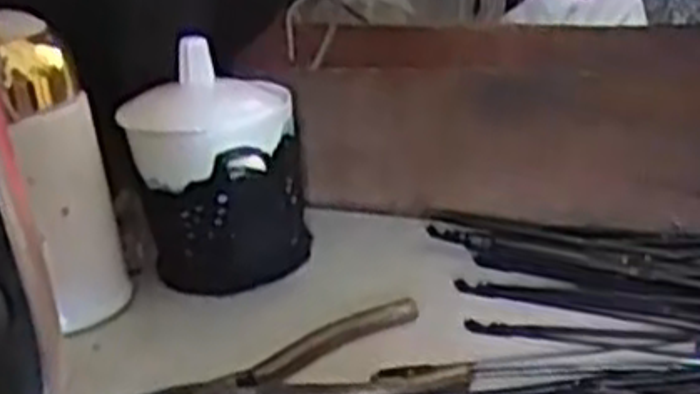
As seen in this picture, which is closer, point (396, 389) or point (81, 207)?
point (396, 389)

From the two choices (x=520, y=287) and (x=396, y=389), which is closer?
(x=396, y=389)

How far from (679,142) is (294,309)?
0.219 m

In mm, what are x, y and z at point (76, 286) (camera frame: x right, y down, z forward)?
(-138, 45, 603)

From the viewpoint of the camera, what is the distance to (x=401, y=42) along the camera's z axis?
66.5 centimetres

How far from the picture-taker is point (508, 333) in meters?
0.544

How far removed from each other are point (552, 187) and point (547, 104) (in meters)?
0.049

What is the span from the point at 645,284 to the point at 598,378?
0.252ft

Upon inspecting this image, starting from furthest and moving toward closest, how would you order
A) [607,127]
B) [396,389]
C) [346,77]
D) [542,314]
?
[346,77]
[607,127]
[542,314]
[396,389]

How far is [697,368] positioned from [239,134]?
257mm

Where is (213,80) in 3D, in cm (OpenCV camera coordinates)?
(-7.2, -6.1, 61.9)

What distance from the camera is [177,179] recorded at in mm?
608

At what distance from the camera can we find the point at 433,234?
0.642m

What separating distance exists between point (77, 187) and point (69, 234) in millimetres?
25

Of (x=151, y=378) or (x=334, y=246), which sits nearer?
(x=151, y=378)

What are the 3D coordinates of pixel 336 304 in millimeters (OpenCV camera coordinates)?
(-7, 56, 611)

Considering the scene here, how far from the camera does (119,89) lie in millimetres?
665

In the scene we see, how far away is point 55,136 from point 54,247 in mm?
56

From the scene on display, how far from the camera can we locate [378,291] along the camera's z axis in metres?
0.611

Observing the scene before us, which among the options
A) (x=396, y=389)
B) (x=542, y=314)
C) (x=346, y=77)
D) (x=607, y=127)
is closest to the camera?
(x=396, y=389)

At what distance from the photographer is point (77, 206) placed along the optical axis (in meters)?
0.604

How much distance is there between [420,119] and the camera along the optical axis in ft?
2.223

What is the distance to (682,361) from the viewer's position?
49.4 centimetres
